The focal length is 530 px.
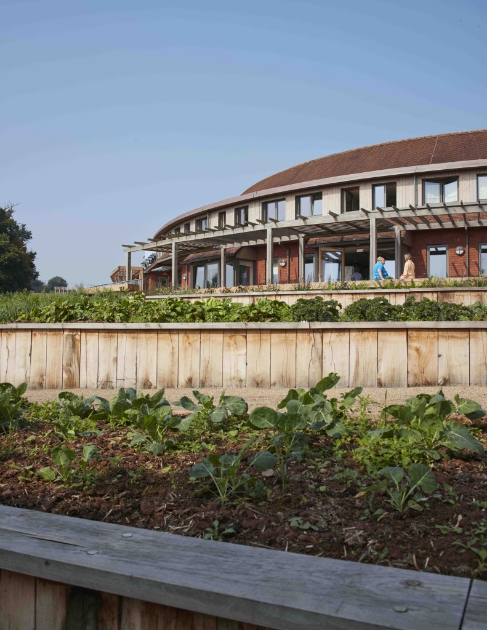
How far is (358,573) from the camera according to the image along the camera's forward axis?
1.44 m

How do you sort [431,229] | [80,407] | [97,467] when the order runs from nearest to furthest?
[97,467], [80,407], [431,229]

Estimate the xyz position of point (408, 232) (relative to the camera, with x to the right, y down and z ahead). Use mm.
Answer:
(7126, -3576, 22922)

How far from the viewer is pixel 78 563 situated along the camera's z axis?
155cm

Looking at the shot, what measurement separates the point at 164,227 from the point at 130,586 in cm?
3425

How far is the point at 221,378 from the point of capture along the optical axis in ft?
21.5

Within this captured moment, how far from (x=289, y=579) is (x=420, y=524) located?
2.65 ft

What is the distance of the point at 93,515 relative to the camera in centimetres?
227

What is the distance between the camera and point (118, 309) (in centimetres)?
796

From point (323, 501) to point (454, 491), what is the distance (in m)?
0.56

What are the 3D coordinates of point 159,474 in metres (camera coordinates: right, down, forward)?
(-0.42, 0.80, 2.65)

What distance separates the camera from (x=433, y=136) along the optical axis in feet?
87.1

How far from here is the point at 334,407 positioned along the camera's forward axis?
3289 millimetres

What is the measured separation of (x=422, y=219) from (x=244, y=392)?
1737 cm

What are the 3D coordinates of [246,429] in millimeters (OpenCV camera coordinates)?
(19, 722, 3354)

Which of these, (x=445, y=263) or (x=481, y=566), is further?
(x=445, y=263)

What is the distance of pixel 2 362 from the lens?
7633 millimetres

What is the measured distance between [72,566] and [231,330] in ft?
16.6

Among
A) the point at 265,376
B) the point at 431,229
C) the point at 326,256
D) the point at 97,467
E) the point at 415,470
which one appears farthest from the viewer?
the point at 326,256

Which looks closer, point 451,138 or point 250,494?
point 250,494

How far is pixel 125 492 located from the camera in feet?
8.04

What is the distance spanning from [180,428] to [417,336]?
3636 millimetres

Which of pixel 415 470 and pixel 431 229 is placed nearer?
pixel 415 470
